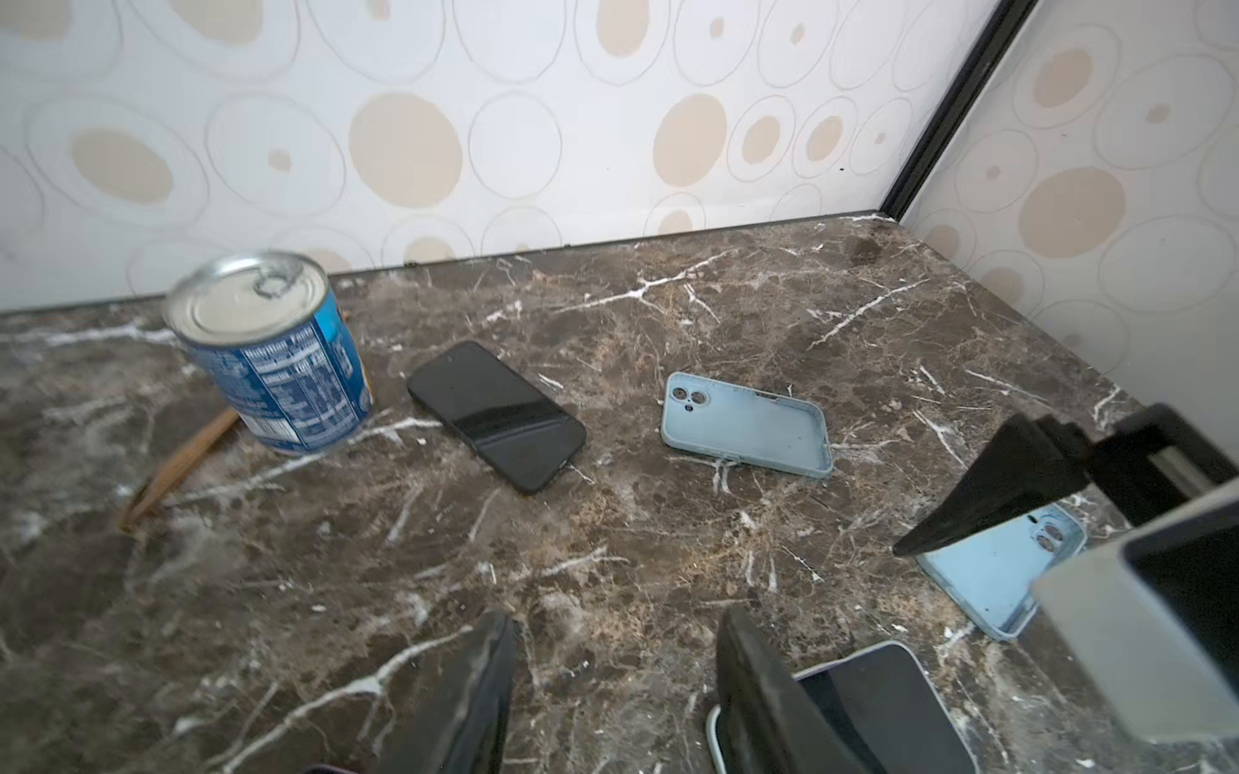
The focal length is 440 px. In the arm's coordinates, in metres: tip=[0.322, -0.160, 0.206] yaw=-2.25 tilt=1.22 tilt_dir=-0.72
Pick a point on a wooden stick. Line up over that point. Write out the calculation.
Wooden stick: at (181, 462)
Going straight down, the gripper lands at: (568, 748)
Gap right in the image: about -0.283 m
Gap up in the image: about 0.150 m
Image right, in the arm's axes = (cos(yaw), sin(yaw)) = (cos(-2.25), sin(-2.25)) = (-0.628, -0.778)
Image up, in the arm's axes = (-sin(yaw), cos(yaw)) = (0.778, -0.628)
Move = gap right * image right + gap up * image up = -0.283 * (-0.628, -0.778) + 0.150 * (0.778, -0.628) = (0.294, 0.126) m
Target = tip + move = (0.322, -0.160) + (0.294, 0.126) = (0.616, -0.034) m
Distance to move = sqrt(0.294^2 + 0.126^2) = 0.320 m
Lined up before moving (within 0.02 m)? 0.320 >= 0.02, so no
